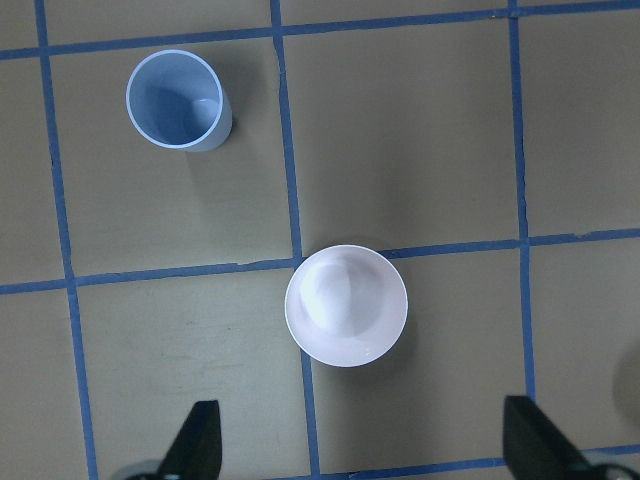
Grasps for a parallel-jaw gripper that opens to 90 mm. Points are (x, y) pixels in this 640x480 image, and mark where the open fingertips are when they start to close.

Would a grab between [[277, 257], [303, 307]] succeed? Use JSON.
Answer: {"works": false, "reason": "slips"}

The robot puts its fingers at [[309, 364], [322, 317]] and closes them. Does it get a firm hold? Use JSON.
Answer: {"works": true}

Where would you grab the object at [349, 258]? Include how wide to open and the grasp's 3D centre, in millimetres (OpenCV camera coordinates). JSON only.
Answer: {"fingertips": [[344, 322], [383, 366]], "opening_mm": 63, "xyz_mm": [41, 110, 485]}

